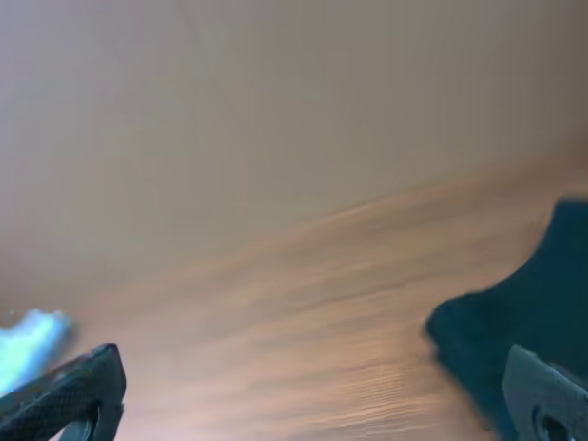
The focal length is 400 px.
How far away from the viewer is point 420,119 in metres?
0.547

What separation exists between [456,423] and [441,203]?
318 millimetres

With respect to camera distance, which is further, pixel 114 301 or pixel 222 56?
pixel 114 301

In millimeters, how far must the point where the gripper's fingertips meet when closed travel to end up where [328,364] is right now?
291

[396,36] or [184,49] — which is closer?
[396,36]

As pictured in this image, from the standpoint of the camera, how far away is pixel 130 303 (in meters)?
0.718

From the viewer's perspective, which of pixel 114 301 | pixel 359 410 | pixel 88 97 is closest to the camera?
pixel 359 410

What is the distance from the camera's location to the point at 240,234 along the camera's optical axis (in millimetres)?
696

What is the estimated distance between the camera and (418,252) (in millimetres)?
453

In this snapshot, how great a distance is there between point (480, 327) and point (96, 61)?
60.0 cm

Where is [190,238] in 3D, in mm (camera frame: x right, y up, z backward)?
(-181, -31, -718)

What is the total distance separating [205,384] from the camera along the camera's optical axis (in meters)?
0.427

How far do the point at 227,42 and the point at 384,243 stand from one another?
34.0cm

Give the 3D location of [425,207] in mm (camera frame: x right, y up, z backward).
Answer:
(182, 18, -536)

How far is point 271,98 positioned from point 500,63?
0.310 meters

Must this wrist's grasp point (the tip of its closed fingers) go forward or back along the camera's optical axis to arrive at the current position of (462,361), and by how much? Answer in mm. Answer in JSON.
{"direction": "forward", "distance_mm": 169}

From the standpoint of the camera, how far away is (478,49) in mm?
489

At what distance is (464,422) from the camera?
260mm

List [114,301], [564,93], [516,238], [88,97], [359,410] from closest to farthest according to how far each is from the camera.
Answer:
[359,410] → [516,238] → [564,93] → [88,97] → [114,301]

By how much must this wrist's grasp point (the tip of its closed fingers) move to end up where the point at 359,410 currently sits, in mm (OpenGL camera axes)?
(45, -115, -213)

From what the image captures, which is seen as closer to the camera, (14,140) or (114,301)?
(14,140)

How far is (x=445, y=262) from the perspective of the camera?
1.363 ft

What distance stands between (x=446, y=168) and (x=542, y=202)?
170 millimetres

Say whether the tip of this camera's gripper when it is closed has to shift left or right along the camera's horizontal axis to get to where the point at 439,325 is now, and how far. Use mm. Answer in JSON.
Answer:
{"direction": "right", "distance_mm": 98}

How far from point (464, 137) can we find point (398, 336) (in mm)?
331

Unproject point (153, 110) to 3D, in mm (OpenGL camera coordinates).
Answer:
(-208, 164, -608)

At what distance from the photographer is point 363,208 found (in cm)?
62.0
